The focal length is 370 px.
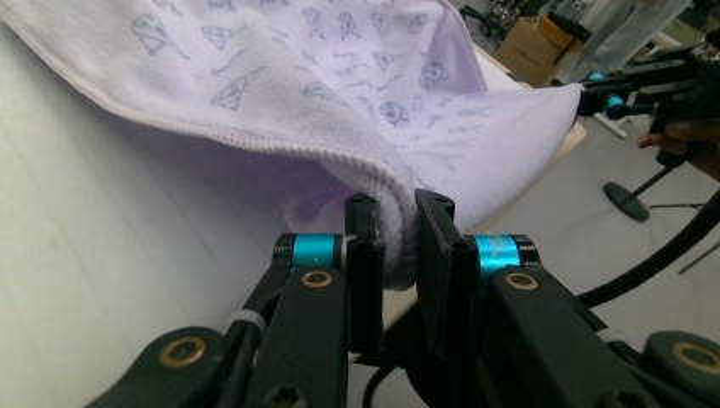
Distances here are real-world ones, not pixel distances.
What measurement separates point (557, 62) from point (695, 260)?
1.424 m

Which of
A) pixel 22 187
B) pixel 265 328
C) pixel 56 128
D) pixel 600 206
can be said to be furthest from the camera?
pixel 600 206

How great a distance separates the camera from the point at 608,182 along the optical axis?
85.26 inches

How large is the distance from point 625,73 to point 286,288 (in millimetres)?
382

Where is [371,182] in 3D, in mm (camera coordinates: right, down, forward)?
(3, -6, 105)

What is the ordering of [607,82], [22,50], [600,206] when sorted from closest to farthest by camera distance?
[22,50] → [607,82] → [600,206]

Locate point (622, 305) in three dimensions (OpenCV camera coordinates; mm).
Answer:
(1046, 403, 1459)

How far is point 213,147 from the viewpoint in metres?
0.192

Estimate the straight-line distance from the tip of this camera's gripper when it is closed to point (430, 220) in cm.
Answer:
2.3

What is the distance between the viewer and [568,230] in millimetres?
1669

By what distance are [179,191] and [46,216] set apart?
47 millimetres

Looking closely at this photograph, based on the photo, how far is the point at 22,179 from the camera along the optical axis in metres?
0.140

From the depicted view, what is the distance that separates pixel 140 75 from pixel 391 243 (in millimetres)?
143

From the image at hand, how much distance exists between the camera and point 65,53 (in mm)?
163

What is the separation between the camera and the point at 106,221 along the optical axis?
142mm

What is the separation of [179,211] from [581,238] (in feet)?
6.104

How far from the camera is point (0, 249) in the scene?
122 mm

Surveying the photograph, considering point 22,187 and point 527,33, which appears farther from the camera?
point 527,33

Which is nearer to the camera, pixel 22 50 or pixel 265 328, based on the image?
pixel 265 328

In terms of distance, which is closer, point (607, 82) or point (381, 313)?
point (381, 313)

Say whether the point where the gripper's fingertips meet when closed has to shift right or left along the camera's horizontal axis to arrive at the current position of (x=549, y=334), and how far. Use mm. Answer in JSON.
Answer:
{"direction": "right", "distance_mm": 20}

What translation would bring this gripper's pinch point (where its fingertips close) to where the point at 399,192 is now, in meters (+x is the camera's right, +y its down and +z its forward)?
(0.002, -0.011, -0.009)

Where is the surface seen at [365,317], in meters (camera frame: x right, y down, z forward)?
(0.001, 0.025, 0.083)

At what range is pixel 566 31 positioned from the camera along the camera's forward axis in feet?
7.757

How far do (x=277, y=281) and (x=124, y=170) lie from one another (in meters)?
0.124

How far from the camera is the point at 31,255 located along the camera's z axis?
0.124 metres

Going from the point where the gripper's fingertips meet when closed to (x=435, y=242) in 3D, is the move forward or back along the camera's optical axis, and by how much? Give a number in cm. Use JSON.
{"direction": "back", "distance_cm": 2.8}
